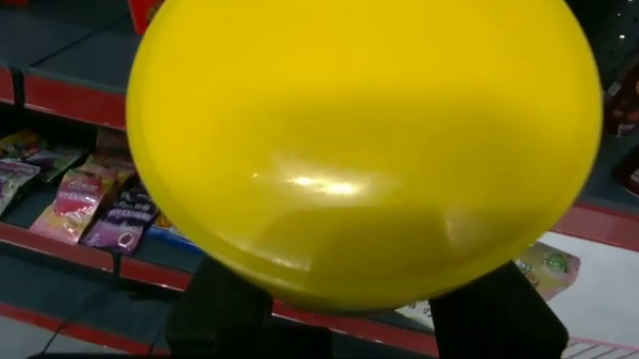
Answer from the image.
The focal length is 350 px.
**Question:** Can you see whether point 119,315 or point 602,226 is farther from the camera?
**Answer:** Point 119,315 is the more distant one.

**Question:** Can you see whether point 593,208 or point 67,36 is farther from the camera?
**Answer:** Point 67,36 is the more distant one.

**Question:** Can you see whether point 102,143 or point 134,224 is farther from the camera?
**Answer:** Point 102,143 is the more distant one.

